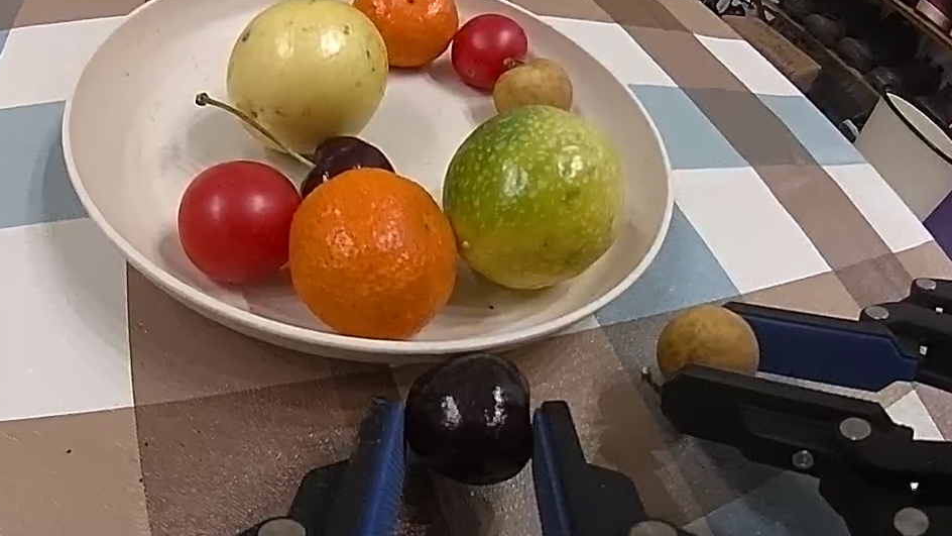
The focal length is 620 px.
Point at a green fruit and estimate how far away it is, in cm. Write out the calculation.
Pixel: (537, 181)
Edge pixels: (506, 113), (566, 279)
Size in the image = √((566 - 506)² + (279 - 113)²) = 177 px
Real size ≈ 4.9 cm
Depth = focal length · real size / size in the image = 620 · 4.9 / 177 = 17.2 cm
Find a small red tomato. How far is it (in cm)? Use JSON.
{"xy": [234, 218], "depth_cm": 15.6}
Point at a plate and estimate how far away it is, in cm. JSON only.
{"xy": [139, 135], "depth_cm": 19.8}
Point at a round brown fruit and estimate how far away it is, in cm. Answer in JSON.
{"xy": [705, 336], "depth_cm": 16.0}
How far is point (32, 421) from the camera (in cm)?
13.2
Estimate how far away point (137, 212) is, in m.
0.176
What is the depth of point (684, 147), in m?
0.285
